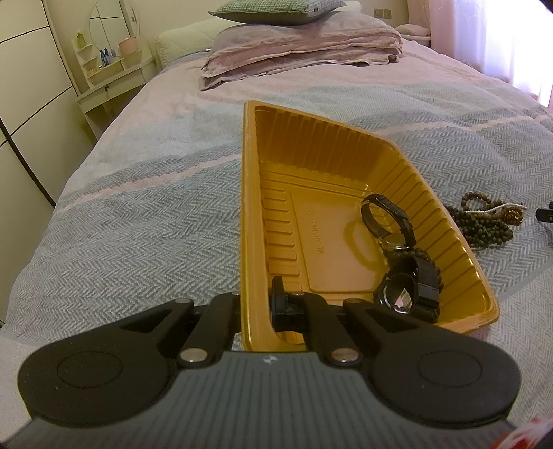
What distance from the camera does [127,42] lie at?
131.0 centimetres

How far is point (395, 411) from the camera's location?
36mm

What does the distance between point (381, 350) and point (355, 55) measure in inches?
37.34

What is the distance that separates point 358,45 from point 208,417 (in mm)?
989

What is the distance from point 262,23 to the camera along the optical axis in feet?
2.424

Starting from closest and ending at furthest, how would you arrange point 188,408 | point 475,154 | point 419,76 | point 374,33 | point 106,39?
point 188,408, point 475,154, point 419,76, point 374,33, point 106,39

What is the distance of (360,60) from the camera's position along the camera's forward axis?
723 mm

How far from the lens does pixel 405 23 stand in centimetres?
149.9

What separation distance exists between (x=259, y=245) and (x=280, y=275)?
2.67 inches

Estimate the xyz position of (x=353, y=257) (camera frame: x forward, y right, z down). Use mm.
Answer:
(230, 76, 35)

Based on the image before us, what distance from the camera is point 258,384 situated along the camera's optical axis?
0.048 m

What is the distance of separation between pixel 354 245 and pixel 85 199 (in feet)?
1.666

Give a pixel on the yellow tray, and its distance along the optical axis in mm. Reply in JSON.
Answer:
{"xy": [249, 207], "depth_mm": 158}

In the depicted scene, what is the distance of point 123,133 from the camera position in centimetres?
60.9

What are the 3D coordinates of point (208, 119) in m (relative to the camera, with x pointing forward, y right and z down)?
(0.532, -0.140, -0.224)

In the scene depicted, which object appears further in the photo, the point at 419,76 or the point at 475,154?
the point at 419,76

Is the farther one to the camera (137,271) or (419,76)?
(419,76)

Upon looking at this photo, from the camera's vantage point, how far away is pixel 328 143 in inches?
11.62
